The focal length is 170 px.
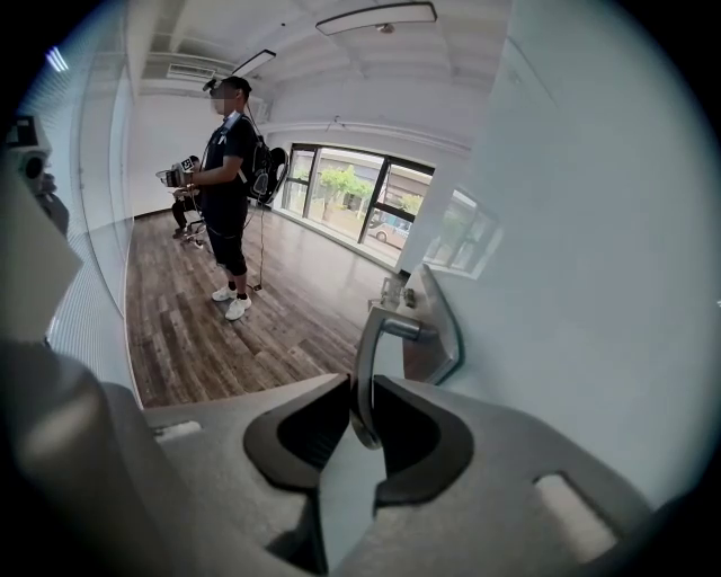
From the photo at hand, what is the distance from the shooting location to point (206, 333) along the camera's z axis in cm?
102.3

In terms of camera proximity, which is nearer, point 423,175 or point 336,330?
point 336,330

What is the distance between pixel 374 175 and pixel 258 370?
130.16 inches

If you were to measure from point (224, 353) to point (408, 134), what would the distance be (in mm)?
3272

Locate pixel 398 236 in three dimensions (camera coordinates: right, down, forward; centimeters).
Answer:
(65.2, -94.0, 301.6)

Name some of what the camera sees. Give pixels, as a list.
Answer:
- lever handle [366,366]
- rectangular metal plate [438,328]

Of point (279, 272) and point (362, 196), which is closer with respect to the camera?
point (279, 272)

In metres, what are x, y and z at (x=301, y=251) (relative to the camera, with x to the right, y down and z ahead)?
(-0.952, -0.558, 2.554)

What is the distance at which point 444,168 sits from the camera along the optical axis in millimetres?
2056

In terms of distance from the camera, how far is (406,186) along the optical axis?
2639 mm

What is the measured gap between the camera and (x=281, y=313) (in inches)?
57.02

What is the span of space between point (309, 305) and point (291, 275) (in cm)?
56.5

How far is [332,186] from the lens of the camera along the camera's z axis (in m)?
3.275

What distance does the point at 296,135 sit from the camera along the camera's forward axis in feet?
9.568

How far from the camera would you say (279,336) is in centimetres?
125.6

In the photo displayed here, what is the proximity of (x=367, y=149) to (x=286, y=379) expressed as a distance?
11.075ft

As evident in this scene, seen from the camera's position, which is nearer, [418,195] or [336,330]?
[336,330]

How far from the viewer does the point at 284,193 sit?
3729mm
